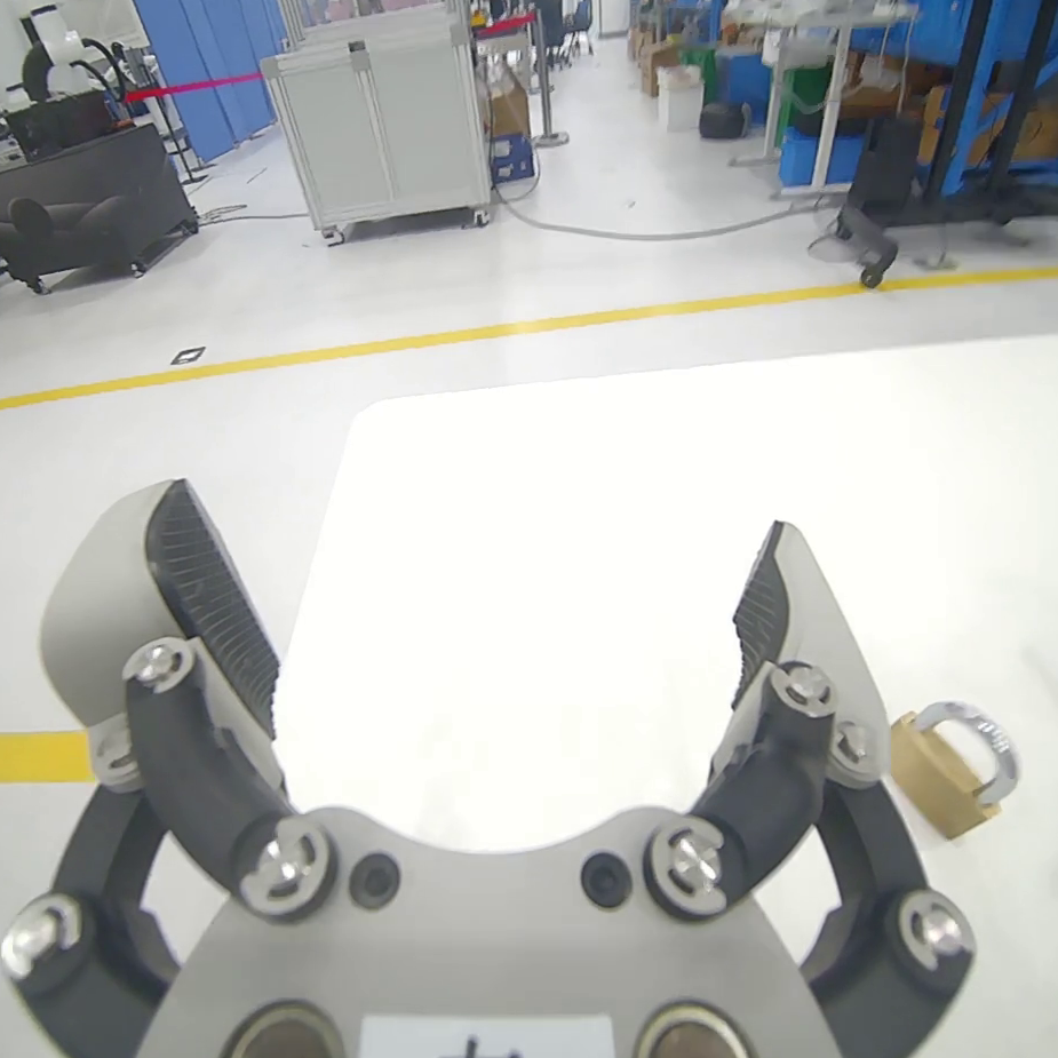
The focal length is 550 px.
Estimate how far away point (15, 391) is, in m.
2.263
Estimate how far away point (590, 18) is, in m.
6.754
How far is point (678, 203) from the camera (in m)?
2.808
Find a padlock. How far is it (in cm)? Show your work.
Position in the image: (943, 776)
Endpoints: (919, 713), (992, 818)
Apparent size = sqrt((992 - 919)^2 + (818 - 713)^2) = 128 px
Actual size ≈ 4.5 cm
Depth = focal length * actual size / apparent size = 550 * 4.5 / 128 = 19.3 cm
